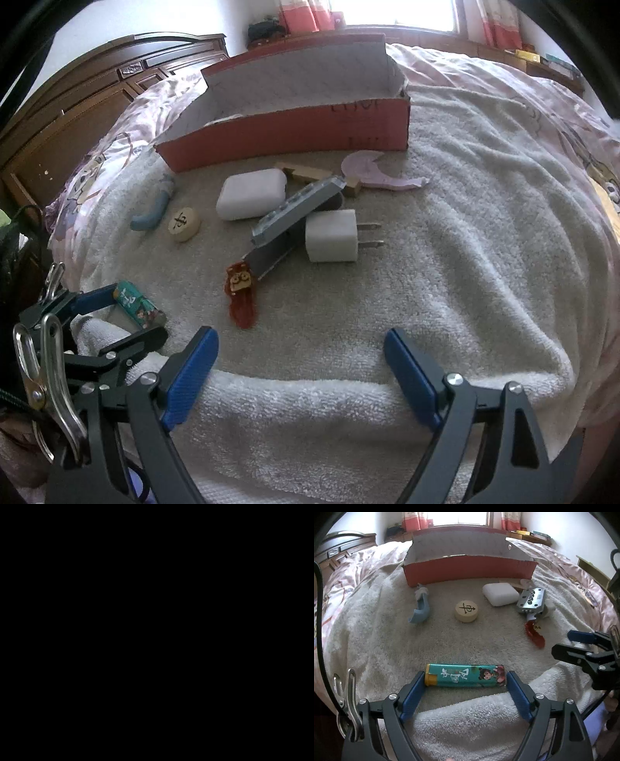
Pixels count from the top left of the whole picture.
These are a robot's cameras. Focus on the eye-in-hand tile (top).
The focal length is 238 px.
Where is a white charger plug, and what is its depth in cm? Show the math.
Position in the image: (332, 236)
Opposite edges: (344, 210), (345, 261)
Apparent size = sqrt((345 - 344)^2 + (261 - 210)^2) = 51 px
Real size: about 2.9 cm
Depth = focal length * real size / apparent size = 238 * 2.9 / 51 = 13.5 cm
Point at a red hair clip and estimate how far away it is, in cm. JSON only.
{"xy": [242, 298], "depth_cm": 13.8}
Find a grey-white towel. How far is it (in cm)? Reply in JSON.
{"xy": [464, 252], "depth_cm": 12.1}
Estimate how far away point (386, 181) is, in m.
0.16
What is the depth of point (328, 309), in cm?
13.1
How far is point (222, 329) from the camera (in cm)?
14.0
